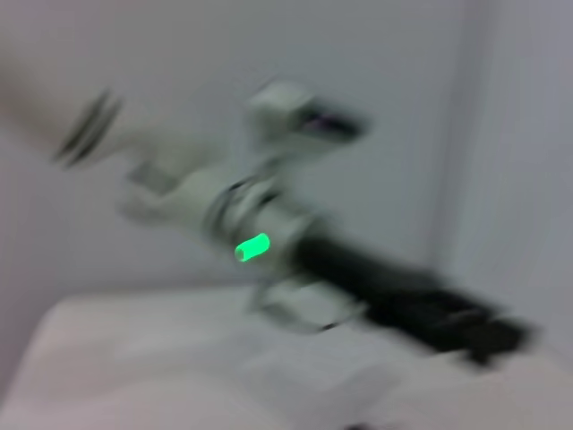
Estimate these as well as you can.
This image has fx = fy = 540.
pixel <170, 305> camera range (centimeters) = 75.8
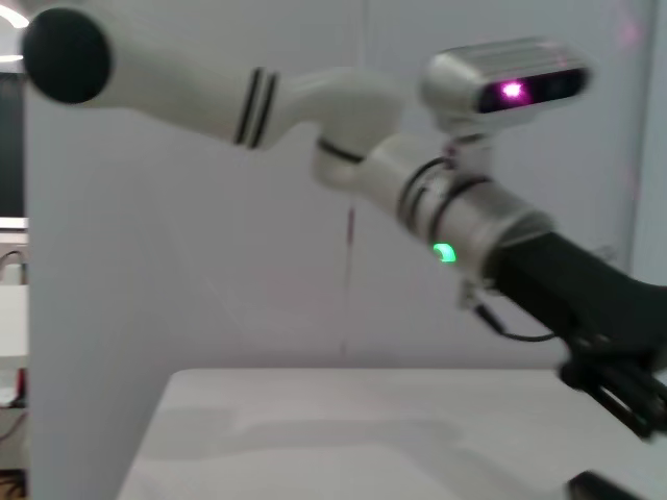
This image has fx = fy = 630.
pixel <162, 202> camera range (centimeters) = 69.7
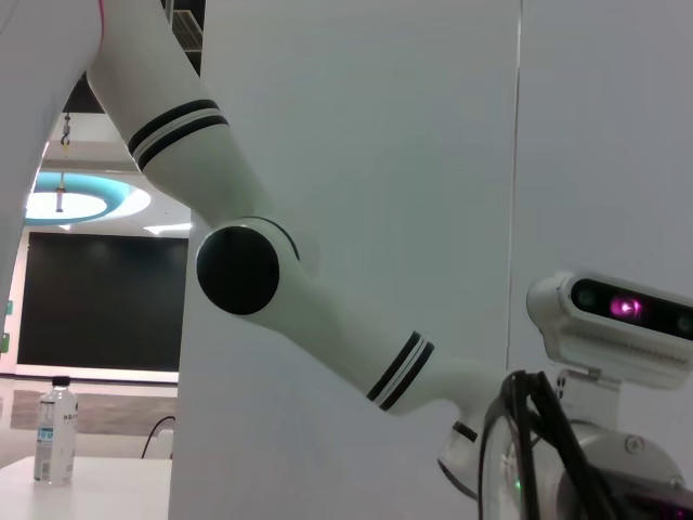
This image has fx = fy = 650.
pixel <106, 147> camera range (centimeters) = 296.3
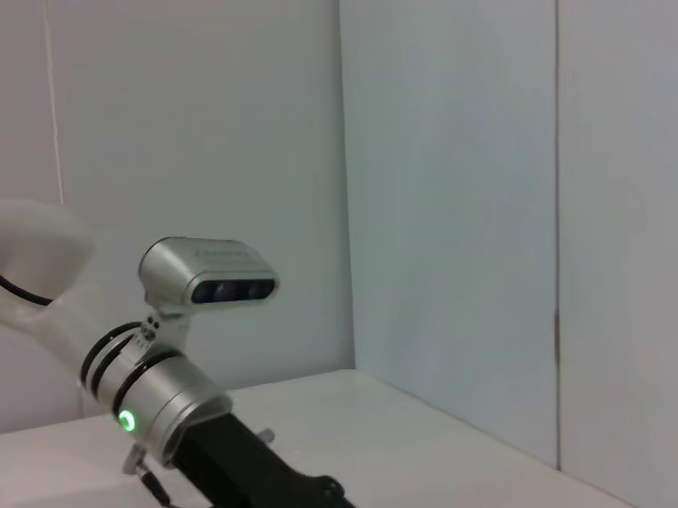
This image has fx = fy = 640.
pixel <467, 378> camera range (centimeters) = 69.9
